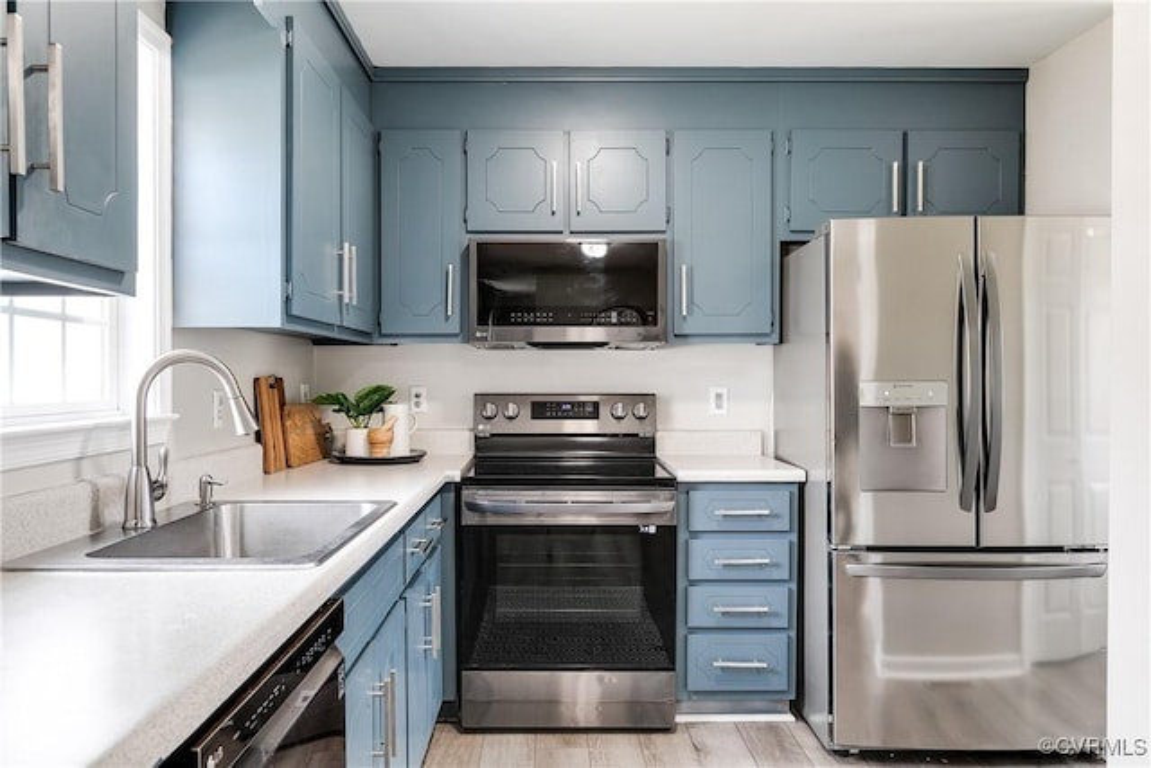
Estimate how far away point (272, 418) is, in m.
2.451
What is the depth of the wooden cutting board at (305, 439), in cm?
265.8
